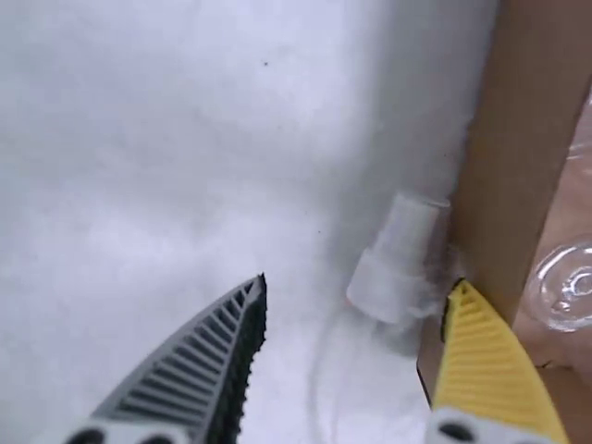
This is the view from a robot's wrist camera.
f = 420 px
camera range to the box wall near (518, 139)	105 millimeters
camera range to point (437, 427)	76 millimeters
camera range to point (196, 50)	120 millimeters
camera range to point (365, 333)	160 millimeters
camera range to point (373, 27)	118 millimeters
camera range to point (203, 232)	143 millimeters
